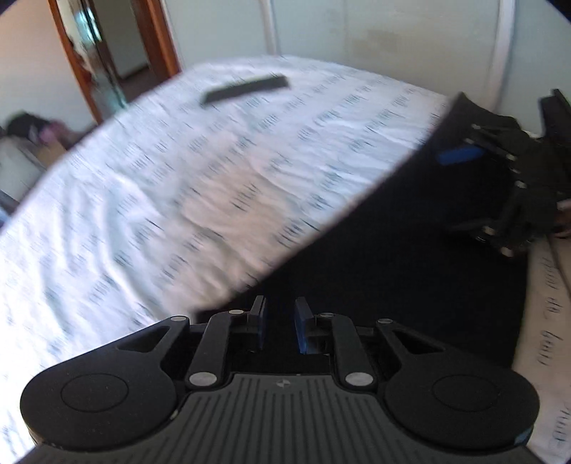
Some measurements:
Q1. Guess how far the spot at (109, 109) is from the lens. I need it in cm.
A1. Around 234 centimetres.

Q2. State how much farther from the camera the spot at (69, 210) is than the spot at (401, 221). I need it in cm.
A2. Around 8 centimetres.

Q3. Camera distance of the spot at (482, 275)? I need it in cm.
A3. Around 18 centimetres.

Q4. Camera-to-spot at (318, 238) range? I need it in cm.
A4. Around 22 centimetres.

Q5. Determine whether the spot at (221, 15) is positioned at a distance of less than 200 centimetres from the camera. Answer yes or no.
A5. Yes.

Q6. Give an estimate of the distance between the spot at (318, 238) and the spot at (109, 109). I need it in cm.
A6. Around 330 centimetres.

